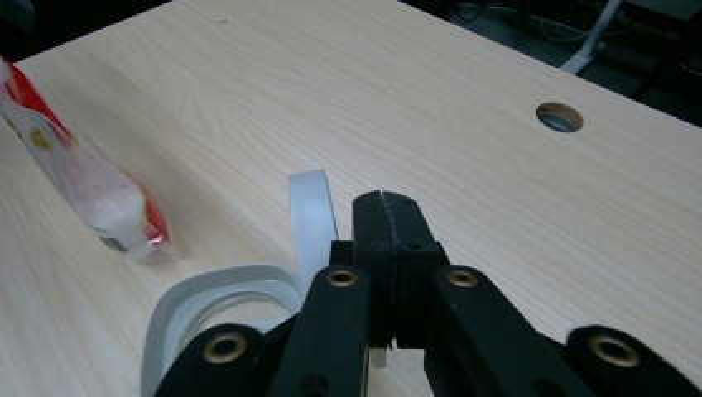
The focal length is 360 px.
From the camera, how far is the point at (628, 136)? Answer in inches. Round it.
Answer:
The point at (628, 136) sits 15 in from the camera.
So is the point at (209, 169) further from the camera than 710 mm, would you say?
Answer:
no
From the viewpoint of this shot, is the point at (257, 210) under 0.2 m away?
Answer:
no
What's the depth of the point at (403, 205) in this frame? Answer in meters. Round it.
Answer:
Measured from the camera, the point at (403, 205) is 0.11 m away.
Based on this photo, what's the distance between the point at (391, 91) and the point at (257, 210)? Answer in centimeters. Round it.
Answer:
The point at (257, 210) lies at a distance from the point at (391, 91) of about 21 cm.
